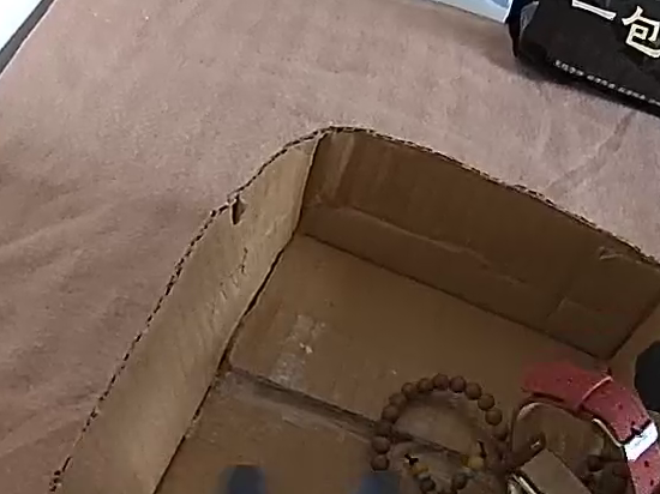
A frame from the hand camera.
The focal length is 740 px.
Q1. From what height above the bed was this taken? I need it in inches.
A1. The camera is at 9.4 inches.

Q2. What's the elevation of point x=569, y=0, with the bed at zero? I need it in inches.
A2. It's 2.4 inches up.

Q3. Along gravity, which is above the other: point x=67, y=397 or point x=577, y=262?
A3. Point x=577, y=262 is higher.

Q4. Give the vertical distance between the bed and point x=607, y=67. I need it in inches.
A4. Its height is 1.0 inches.

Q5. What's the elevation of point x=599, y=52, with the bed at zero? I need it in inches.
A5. It's 1.3 inches up.

